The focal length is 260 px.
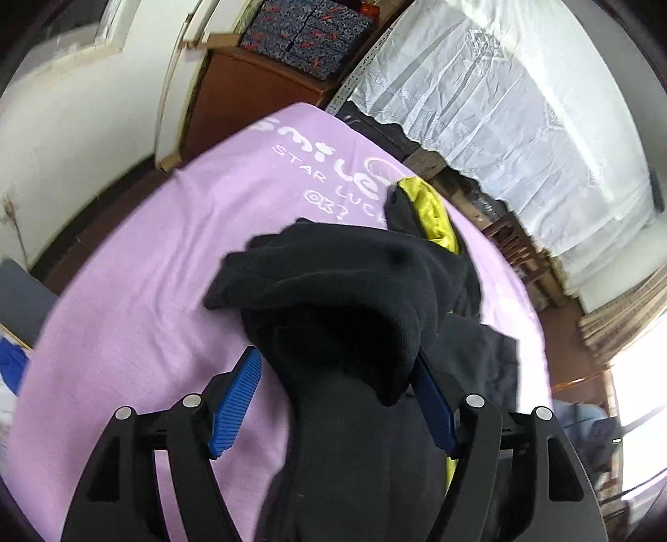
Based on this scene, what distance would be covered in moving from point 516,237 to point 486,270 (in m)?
0.64

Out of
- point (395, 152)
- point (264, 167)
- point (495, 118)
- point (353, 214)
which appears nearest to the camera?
point (264, 167)

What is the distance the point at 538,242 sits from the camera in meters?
1.10

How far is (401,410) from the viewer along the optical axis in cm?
20.5

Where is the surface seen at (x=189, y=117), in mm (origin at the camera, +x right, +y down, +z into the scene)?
(-765, -863, 977)

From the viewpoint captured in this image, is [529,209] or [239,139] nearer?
[239,139]

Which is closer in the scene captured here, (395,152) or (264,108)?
(264,108)

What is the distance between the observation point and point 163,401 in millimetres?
119

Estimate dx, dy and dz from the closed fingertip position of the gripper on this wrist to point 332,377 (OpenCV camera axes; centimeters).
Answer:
(-0.2, 3.9, 5.5)

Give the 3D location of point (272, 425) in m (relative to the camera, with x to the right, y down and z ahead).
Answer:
(-0.043, 0.097, 0.151)

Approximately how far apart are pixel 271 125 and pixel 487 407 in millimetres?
436

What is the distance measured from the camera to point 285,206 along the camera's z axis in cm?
26.9

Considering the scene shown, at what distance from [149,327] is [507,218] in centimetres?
132.1

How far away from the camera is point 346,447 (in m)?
0.16

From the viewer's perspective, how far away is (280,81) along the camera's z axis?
0.83 m

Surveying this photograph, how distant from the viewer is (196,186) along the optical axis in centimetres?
21.3

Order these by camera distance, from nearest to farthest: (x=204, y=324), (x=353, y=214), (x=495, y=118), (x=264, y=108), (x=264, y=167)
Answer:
(x=204, y=324) < (x=264, y=167) < (x=353, y=214) < (x=495, y=118) < (x=264, y=108)

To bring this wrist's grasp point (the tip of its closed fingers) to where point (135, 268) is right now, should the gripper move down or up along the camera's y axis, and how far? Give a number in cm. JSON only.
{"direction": "up", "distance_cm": 4.5}

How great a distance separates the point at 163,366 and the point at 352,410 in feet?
0.47

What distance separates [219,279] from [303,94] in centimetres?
106.0

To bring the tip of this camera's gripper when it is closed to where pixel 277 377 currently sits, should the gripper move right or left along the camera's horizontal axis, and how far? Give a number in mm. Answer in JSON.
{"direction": "left", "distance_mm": 41}

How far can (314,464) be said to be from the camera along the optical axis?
14.4 cm

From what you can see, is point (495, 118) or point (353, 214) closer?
point (353, 214)

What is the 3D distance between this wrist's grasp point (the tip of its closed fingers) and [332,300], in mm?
32

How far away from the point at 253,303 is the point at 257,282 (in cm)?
1.4

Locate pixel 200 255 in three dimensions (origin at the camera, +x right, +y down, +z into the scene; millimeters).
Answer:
(-107, -21, 184)

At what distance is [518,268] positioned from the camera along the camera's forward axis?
37.79 inches
